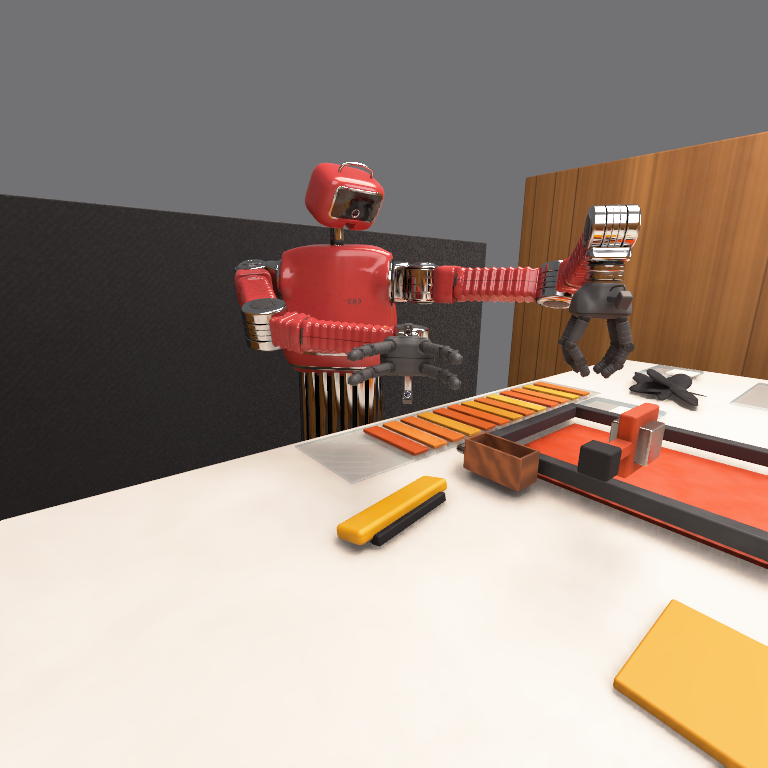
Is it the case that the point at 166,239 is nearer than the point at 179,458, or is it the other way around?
the point at 166,239

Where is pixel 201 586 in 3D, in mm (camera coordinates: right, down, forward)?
(-222, 247, 509)

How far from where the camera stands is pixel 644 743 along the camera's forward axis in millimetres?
342

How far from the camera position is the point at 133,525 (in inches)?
24.82

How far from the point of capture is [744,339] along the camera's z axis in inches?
81.76

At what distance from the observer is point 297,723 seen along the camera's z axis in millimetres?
354

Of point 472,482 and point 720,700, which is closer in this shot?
point 720,700

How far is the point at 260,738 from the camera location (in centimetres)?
34.2

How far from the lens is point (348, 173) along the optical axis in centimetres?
104.6

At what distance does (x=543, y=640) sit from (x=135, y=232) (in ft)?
6.580

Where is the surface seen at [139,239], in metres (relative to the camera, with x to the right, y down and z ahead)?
(-1.036, -0.612, 1.769)

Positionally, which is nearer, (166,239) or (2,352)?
(2,352)

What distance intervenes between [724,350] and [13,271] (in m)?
3.180

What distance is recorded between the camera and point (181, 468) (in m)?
2.070

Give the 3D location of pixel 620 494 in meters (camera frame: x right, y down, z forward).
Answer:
(0.372, 0.174, 0.657)

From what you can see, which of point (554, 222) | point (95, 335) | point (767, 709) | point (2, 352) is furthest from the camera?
point (554, 222)

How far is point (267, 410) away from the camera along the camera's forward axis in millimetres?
2307

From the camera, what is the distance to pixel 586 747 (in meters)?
0.339

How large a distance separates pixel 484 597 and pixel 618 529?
278 millimetres

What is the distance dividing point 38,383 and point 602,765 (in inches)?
80.63

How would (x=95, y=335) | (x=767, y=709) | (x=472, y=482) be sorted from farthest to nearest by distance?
(x=95, y=335)
(x=472, y=482)
(x=767, y=709)

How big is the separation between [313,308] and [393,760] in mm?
988

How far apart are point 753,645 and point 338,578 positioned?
443mm
